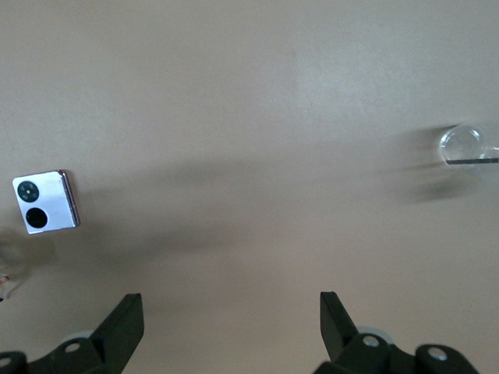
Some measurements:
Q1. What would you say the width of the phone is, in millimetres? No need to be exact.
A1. 78 millimetres.

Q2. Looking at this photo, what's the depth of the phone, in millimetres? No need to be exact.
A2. 433 millimetres.

